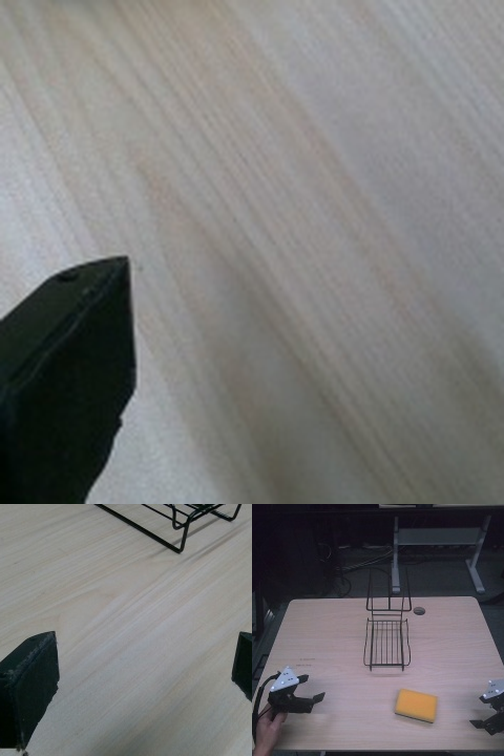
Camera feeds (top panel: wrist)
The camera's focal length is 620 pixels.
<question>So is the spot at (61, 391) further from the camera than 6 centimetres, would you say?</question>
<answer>Yes</answer>
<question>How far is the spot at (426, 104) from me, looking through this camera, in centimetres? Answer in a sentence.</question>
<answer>The spot at (426, 104) appears at a camera distance of 14.1 centimetres.</answer>
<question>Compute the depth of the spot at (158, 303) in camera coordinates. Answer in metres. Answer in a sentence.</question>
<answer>From the lens, the spot at (158, 303) is about 0.140 metres away.</answer>
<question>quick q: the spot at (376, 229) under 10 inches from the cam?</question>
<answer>Yes</answer>
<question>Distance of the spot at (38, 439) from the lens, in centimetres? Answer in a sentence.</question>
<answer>Seen from the camera, the spot at (38, 439) lies at a depth of 6.9 centimetres.</answer>
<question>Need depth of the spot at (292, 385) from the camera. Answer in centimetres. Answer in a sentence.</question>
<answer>The distance between the lens and the spot at (292, 385) is 13.2 centimetres.</answer>
